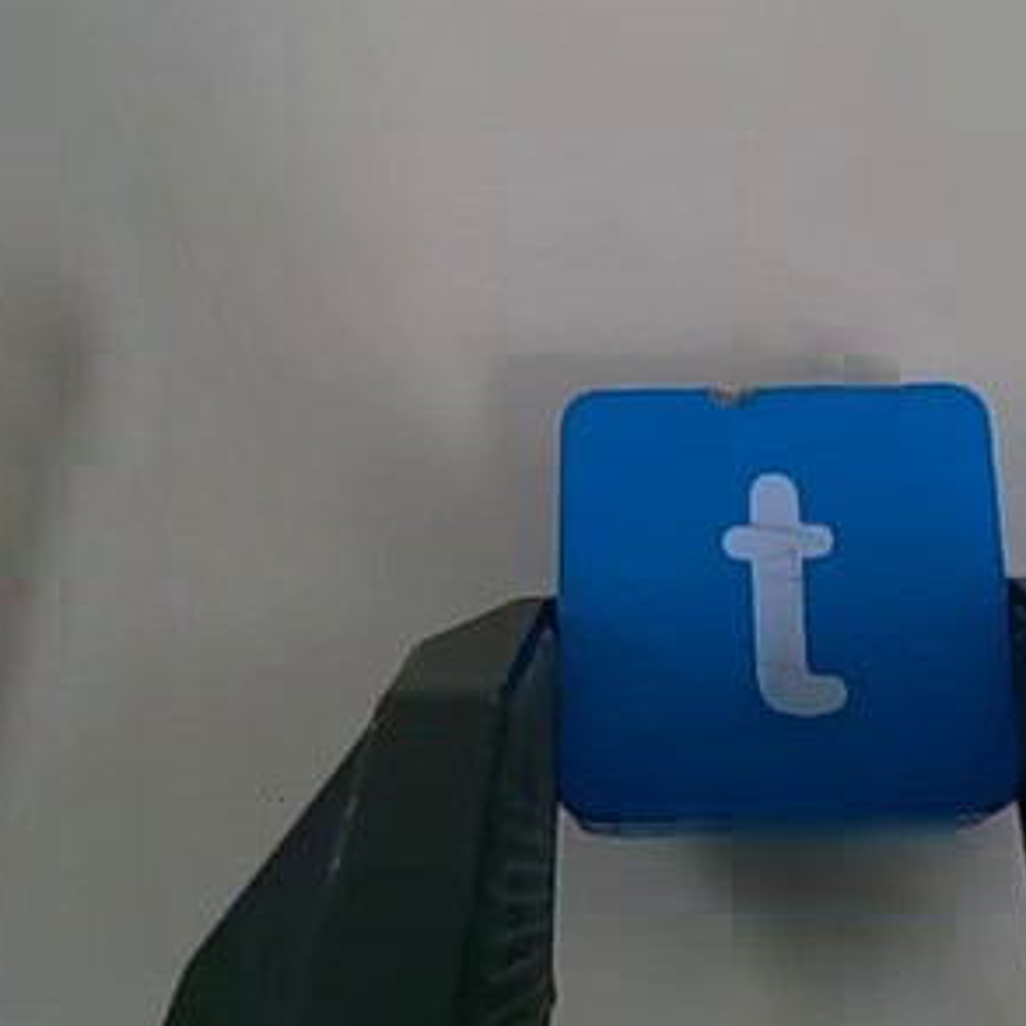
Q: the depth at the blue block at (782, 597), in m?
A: about 0.098 m
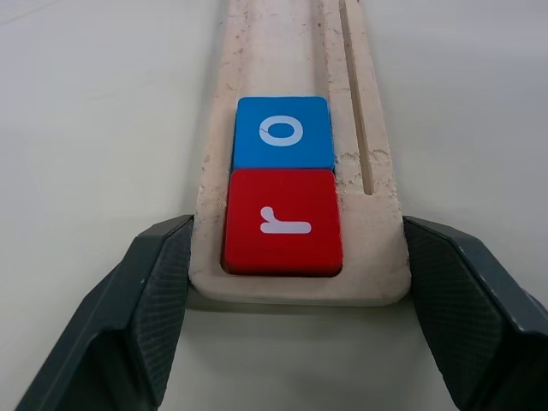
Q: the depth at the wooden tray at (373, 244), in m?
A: about 0.093 m
